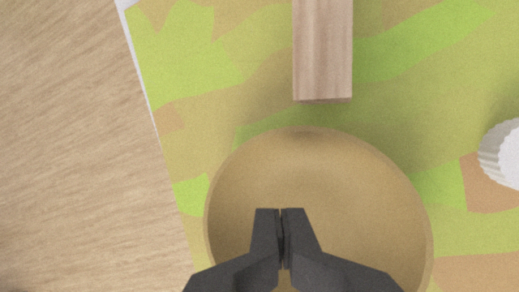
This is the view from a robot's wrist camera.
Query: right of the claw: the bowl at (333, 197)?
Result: Yes.
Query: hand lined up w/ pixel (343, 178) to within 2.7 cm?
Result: No.
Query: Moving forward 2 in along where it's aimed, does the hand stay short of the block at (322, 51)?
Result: No.
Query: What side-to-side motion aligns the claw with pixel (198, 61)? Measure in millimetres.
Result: 51 mm left.
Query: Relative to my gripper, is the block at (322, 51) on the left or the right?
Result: Right.
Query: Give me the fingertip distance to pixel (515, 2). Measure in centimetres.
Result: 15.1 cm.
